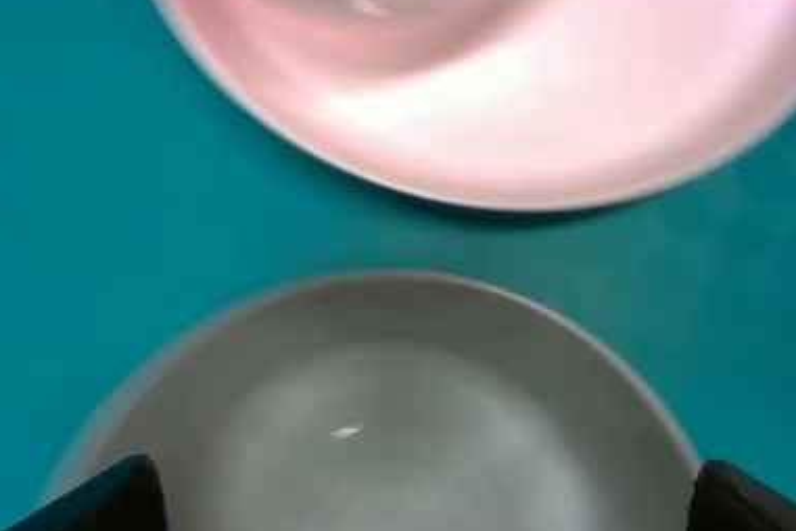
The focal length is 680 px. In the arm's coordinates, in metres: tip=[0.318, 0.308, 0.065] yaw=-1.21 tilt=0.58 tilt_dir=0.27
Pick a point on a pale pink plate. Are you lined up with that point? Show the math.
Pale pink plate: at (665, 40)
Going straight down, the gripper lands at: (409, 436)
Offset right in the image ≈ 0.062 m
Offset up in the image ≈ 0.097 m
Image right, in the arm's axes = (cos(yaw), sin(yaw)) = (cos(-1.21), sin(-1.21)) = (0.353, -0.936)
Image up, in the arm's axes = (-sin(yaw), cos(yaw)) = (0.936, 0.353)
Move = offset right × image right + offset up × image up = 0.062 × (0.353, -0.936) + 0.097 × (0.936, 0.353) = (0.113, -0.024) m
Target = tip + move = (0.318, 0.308) + (0.113, -0.024) = (0.431, 0.284) m
Distance to move = √(0.113² + (-0.024)²) = 0.116 m
Lined up (within 0.02 m)? 0.116 ≥ 0.02, so no
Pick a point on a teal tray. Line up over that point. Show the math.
Teal tray: at (42, 199)
Going straight down, the gripper lands at: (409, 436)
Offset right in the image ≈ -0.090 m
Offset up in the image ≈ 0.055 m
Image right, in the arm's axes = (cos(yaw), sin(yaw)) = (cos(-1.21), sin(-1.21)) = (0.353, -0.936)
Image up, in the arm's axes = (-sin(yaw), cos(yaw)) = (0.936, 0.353)
Move = offset right × image right + offset up × image up = -0.090 × (0.353, -0.936) + 0.055 × (0.936, 0.353) = (0.020, 0.104) m
Target = tip + move = (0.318, 0.308) + (0.020, 0.104) = (0.338, 0.412) m
Distance to move = √(0.020² + 0.104²) = 0.106 m
Already lined up (within 0.02 m)? 0.106 ≥ 0.02, so no
